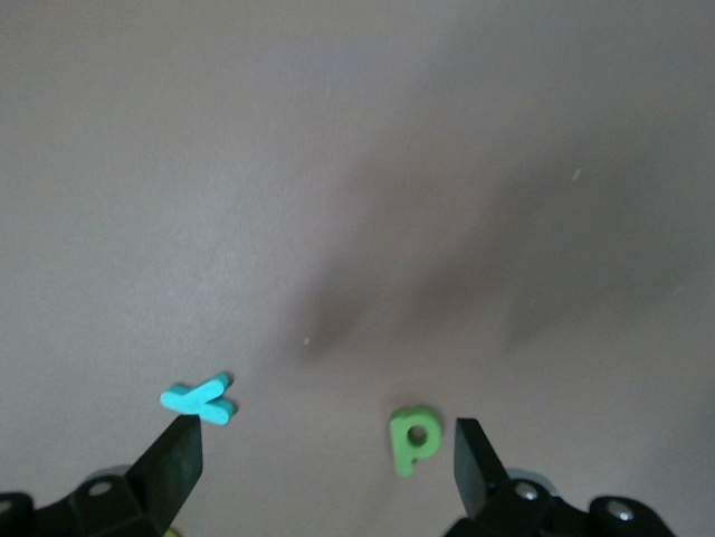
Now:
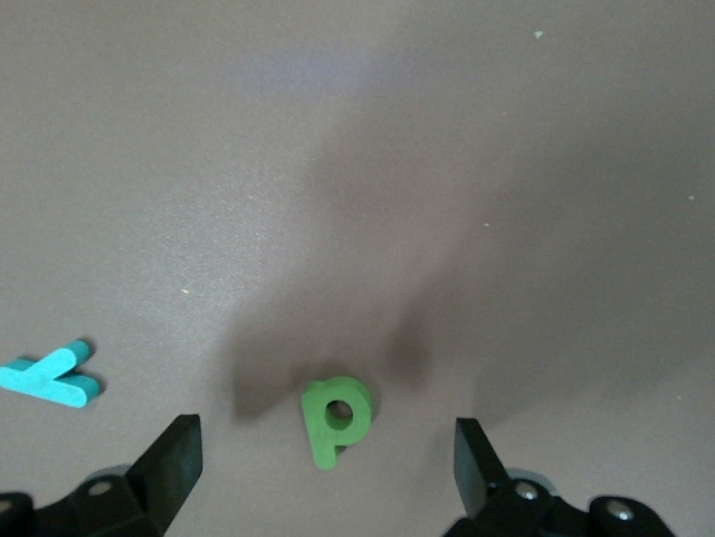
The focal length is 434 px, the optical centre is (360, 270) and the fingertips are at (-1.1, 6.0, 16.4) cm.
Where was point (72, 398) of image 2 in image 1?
[217, 418]
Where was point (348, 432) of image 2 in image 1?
[422, 449]
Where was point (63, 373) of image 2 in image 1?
[212, 398]
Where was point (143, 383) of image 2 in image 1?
[266, 406]
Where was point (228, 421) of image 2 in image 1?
[331, 438]
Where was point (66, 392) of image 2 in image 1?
[213, 412]
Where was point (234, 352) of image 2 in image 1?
[338, 386]
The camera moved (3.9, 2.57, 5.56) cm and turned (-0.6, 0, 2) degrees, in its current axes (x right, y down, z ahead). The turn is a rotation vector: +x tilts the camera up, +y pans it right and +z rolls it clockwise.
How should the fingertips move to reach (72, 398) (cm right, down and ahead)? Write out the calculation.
In image 1: (217, 418)
Lens distortion: small
Without the rotation = (217, 418) rotated by (0.6, 0, -2) degrees = (223, 418)
Shift in x = 223 − 72 = 151 px
Pixels from centre = 223 − 360 = -137 px
Depth = (focal length × move right − pixels from centre × move ahead) / shift = (434 × 3.9 − (-137) × 5.56) / 151 = (1692.6 − (-761.72)) / 151 = 2454.32 / 151 = 16.3 cm
Right of the camera ≈ -11.0 cm
Down from the camera ≈ 4.9 cm
From the fingertips = (right, down, depth) − fingertips = (-11.0, 4.9, 16.3) − (-1.1, 6.0, 16.4) = (-9.9, -1.1, -0.1) cm
Is that point where the fingertips would close? no
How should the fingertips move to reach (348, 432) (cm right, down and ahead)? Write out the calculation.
In image 1: (422, 449)
Lens distortion: small
Without the rotation = (422, 449) rotated by (0.6, 0, -2) degrees = (428, 441)
Shift in x = 428 − 348 = 80 px
Pixels from centre = 428 − 360 = 68 px
Depth = (focal length × move right − pixels from centre × move ahead) / shift = (434 × 3.9 − 68 × 5.56) / 80 = (1692.6 − 378.08) / 80 = 1314.52 / 80 = 16.4 cm
Right of the camera = (x − centre x) × depth / focal length = (348 − 360) × 16.4 / 434 = -0.5 cm
Down from the camera = (y − centre y) × depth / focal length = (432 − 270) × 16.4 / 434 = 6.1 cm
From the fingertips = (right, down, depth) − fingertips = (-0.5, 6.1, 16.4) − (-1.1, 6.0, 16.4) = (0.6, 0.1, 0.0) cm
Is that point where the fingertips would close? yes
